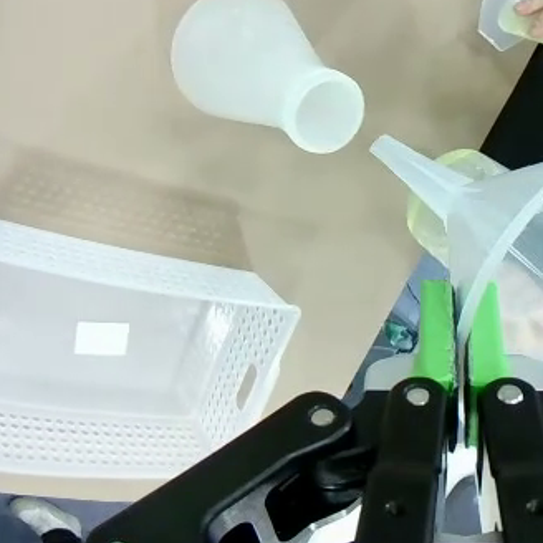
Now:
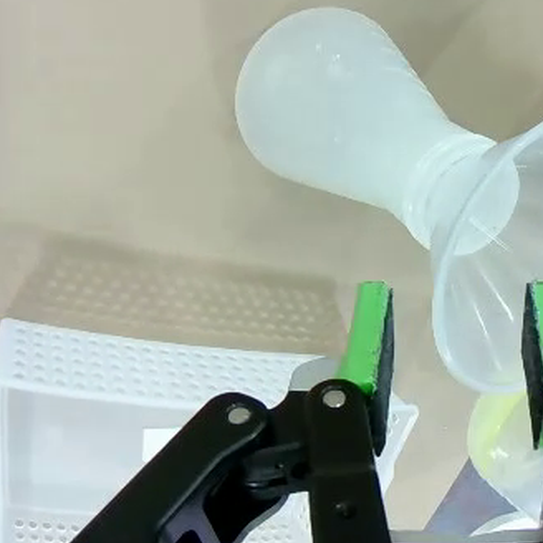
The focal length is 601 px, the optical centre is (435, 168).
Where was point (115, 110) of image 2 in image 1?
[82, 52]
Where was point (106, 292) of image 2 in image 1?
[60, 197]
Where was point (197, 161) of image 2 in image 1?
[140, 96]
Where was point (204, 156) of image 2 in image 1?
[145, 92]
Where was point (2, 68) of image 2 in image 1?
[1, 14]
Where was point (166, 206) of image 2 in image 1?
[113, 130]
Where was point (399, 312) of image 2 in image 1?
[290, 236]
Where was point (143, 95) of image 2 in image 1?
[104, 42]
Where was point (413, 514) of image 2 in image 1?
hidden
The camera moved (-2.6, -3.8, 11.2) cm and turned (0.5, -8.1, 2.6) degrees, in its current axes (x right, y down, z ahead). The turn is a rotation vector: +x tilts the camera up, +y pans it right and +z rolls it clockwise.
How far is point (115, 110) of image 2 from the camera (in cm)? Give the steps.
Same point in image 1: (82, 52)
Lens distortion: too large to triangulate
Depth ≈ 29.4 cm
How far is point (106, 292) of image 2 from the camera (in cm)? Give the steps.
Same point in image 1: (60, 197)
Lens distortion: too large to triangulate
Depth ≈ 32.4 cm
